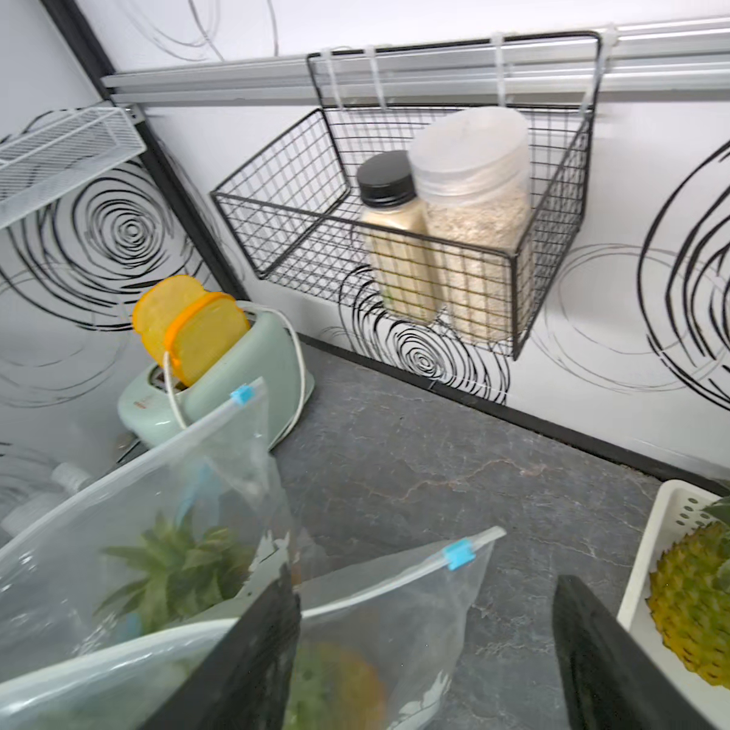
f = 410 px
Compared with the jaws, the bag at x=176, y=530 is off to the left.
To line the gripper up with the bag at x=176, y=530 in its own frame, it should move 192 mm to the left and 157 mm down.
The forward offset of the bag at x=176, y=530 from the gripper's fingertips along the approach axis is 160 mm.
